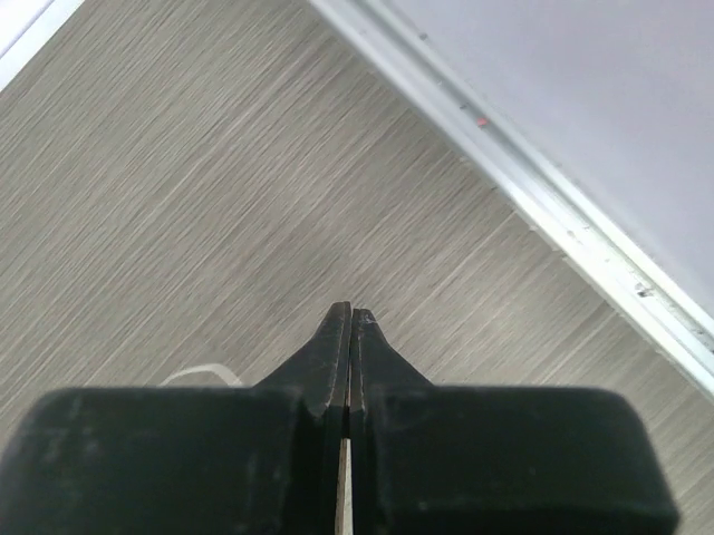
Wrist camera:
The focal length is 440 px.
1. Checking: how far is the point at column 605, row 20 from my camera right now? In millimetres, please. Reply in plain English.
From the viewpoint of this photo, the point at column 605, row 20 is 250 millimeters away.
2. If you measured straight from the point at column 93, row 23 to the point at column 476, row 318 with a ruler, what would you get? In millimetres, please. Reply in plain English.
The estimated distance from the point at column 476, row 318 to the point at column 93, row 23 is 339 millimeters.
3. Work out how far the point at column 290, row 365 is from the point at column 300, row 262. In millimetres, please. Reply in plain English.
A straight line from the point at column 290, row 365 to the point at column 300, row 262 would be 203 millimeters long.
